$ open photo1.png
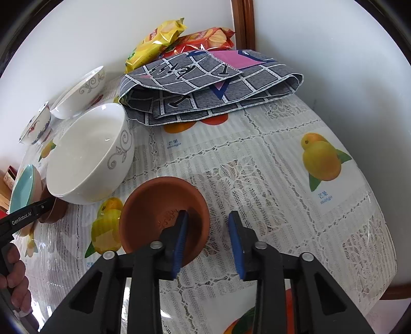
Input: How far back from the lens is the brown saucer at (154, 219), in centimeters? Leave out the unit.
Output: 12.6
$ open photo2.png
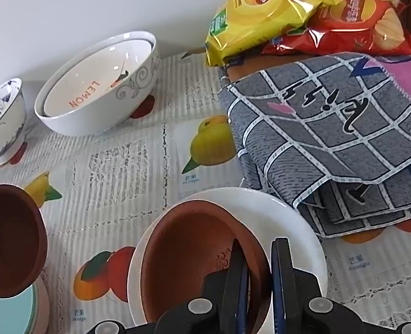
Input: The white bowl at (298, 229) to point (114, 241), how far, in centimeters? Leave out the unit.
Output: 18.1
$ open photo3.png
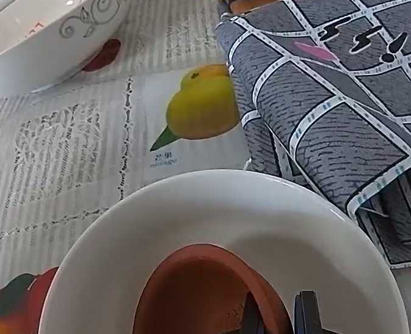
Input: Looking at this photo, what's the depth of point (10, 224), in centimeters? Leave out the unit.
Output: 23.2
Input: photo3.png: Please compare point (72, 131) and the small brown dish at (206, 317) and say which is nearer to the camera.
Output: small brown dish at (206, 317)
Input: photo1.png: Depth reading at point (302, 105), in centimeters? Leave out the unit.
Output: 19.3
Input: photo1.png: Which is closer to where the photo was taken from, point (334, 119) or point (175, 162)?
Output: point (175, 162)
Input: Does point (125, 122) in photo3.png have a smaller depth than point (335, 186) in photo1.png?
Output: No.
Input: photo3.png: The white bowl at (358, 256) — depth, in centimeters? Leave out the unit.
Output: 11.0
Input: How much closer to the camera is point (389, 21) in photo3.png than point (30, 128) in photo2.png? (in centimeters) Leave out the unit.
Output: 28.4
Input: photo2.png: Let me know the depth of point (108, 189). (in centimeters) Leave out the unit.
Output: 32.0
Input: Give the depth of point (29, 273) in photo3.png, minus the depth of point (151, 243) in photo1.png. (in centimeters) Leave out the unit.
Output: 12.8
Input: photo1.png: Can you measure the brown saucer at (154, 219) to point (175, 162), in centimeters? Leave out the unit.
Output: 6.4
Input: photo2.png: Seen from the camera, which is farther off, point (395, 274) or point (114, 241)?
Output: point (114, 241)
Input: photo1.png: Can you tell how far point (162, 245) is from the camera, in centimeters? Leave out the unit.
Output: 7.5
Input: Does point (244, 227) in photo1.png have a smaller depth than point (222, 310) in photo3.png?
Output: Yes.
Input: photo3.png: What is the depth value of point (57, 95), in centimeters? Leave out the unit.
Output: 30.6
